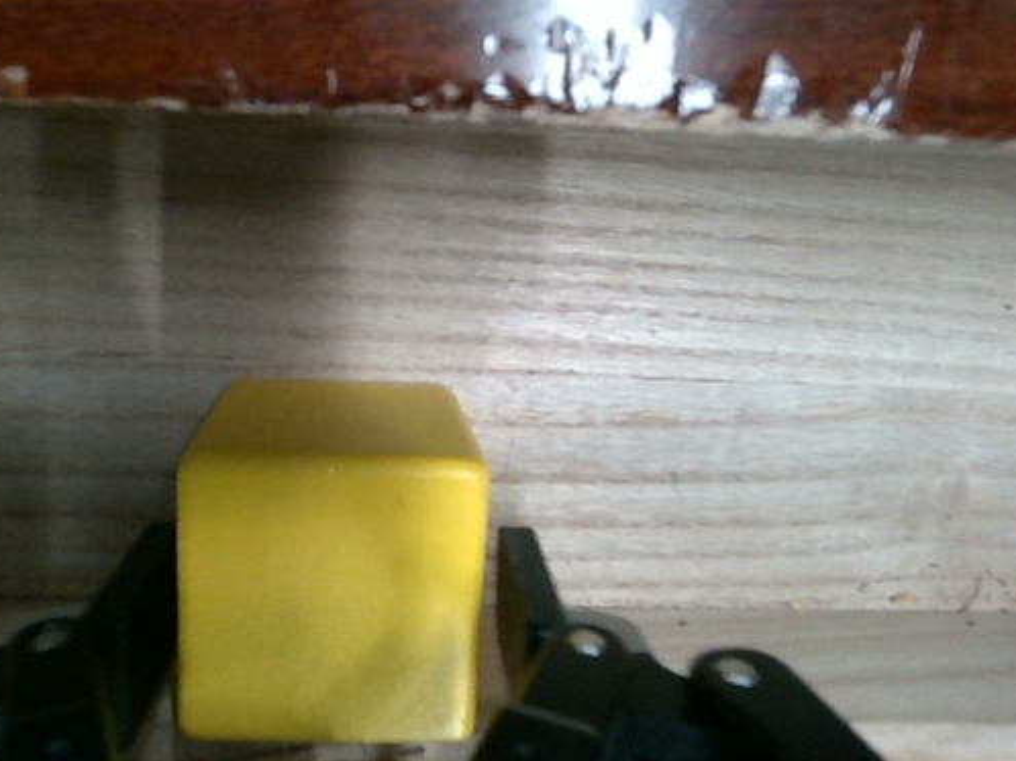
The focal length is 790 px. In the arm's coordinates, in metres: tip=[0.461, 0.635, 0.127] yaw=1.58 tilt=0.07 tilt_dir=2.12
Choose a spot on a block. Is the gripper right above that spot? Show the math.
Block: at (329, 562)
Where the gripper would land: (346, 565)
Gap right in the image ≈ -0.003 m
Gap up in the image ≈ 0.018 m
Image right, in the arm's axes = (cos(yaw), sin(yaw)) = (cos(1.58), sin(1.58)) = (-0.009, 1.000)
Image up, in the arm's axes = (-sin(yaw), cos(yaw)) = (-1.000, -0.009)
Move = gap right * image right + gap up * image up = -0.003 * (-0.009, 1.000) + 0.018 * (-1.000, -0.009) = (-0.018, -0.003) m
Goal = tip + move = (0.461, 0.635) + (-0.018, -0.003) = (0.443, 0.632) m
Length of the move = sqrt((-0.018)^2 + (-0.003)^2) = 0.018 m
Lined up (within 0.02 m)? 0.018 < 0.02, so yes
